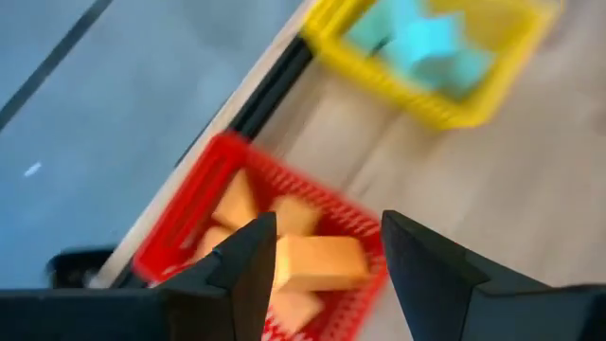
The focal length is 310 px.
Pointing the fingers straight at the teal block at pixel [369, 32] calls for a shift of 0.047 meters right and 0.080 meters up.
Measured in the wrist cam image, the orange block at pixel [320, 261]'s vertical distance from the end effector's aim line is 0.075 meters down.
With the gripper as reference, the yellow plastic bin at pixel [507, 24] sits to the right.
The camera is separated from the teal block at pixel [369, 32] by 0.273 meters.
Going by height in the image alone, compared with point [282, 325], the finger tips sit higher.
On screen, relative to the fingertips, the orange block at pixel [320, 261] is lower.
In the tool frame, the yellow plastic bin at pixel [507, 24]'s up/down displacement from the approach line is 0.085 meters up.
